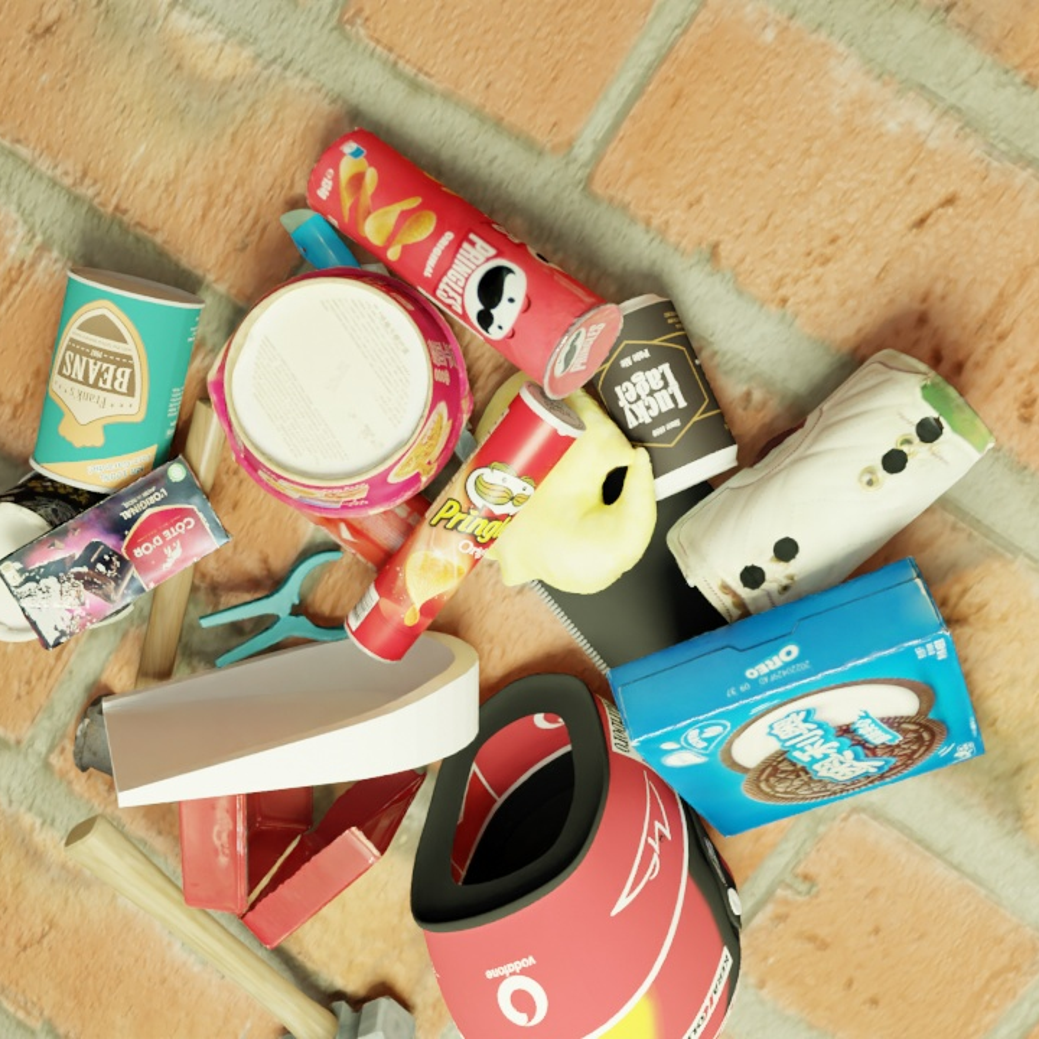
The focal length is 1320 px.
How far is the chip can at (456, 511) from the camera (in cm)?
90.0
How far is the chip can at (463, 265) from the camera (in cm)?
88.9
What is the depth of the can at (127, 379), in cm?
97.4
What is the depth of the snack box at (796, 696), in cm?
86.3
